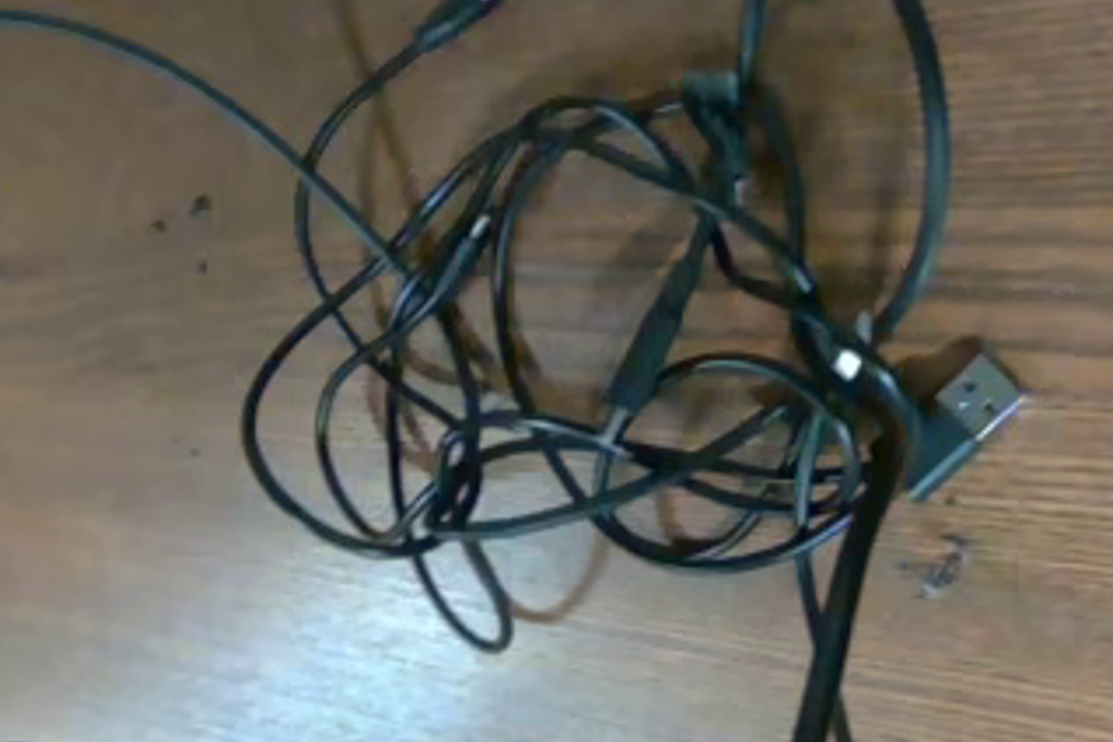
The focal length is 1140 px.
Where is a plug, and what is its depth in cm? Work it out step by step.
Position in the image: (971, 404)
Edges: (915, 463), (1004, 374)
Span in the image = √((1004 − 915)² + (463 − 374)²) = 126 px
Real span ≈ 2.5 cm
Distance from the camera = focal length × real span / span in the image = 1140 × 2.5 / 126 = 22.6 cm
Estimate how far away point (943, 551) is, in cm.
23.7
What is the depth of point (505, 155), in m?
0.278
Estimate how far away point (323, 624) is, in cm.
35.4
